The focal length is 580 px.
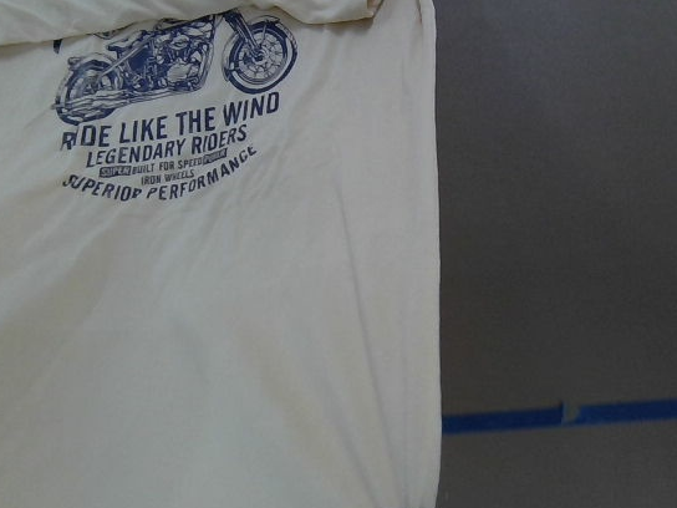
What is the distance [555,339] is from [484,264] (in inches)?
2.20

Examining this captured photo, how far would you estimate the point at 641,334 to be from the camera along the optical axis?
0.995ft

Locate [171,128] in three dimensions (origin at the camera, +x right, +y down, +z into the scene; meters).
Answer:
(-0.109, -0.082, 0.379)

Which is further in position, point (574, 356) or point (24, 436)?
point (24, 436)

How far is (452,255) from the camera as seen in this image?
33.2 centimetres

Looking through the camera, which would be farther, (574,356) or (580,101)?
(580,101)

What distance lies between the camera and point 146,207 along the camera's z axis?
0.40 m

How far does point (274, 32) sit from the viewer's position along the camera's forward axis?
37.2cm

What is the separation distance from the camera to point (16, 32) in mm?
403

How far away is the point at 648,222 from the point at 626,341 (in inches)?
2.64

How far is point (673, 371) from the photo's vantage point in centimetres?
29.7

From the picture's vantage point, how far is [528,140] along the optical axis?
0.33m

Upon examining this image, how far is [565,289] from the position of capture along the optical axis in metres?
0.32

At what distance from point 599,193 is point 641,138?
0.131 ft

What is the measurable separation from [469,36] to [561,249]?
14.4 cm

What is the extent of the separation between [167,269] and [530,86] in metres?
0.25

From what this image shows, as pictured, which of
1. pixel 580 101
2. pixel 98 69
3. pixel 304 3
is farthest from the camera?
pixel 98 69

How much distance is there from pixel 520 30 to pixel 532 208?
113mm

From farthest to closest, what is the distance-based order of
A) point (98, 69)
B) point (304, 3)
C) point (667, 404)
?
point (98, 69) → point (304, 3) → point (667, 404)

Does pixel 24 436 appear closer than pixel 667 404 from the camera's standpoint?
No

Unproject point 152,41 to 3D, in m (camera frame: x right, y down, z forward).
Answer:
(-0.121, -0.139, 0.377)

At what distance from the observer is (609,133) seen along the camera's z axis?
323 mm

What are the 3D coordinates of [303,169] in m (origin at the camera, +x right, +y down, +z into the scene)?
(-0.023, -0.055, 0.373)
